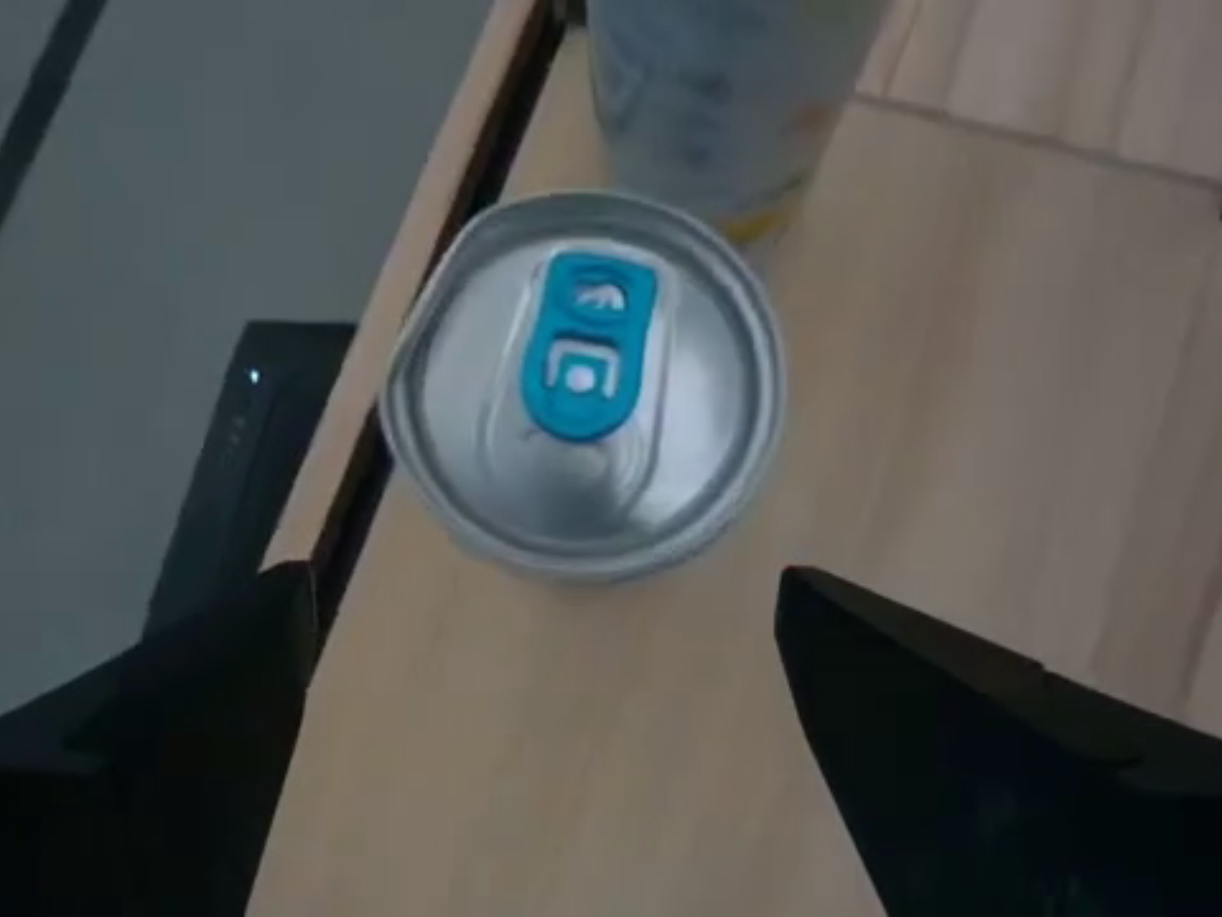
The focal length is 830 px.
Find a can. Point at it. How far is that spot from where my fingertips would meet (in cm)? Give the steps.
Where the fingertips would meet: at (570, 610), depth: about 11.0 cm
Can: at (581, 393), depth: about 10.0 cm
Ahead = object depth - fingertip depth = 10.0 - 11.0 = -1.0 cm
Right of the fingertips: about 0.1 cm
Down from the fingertips: about -2.8 cm
Straight-line distance = sqrt(ahead^2 + right^2 + down^2) = sqrt((-1.0)^2 + 0.1^2 + (-2.8)^2) = 3.0 cm
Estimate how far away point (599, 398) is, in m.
0.10
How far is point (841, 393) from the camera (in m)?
0.23
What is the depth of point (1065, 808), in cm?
6.4
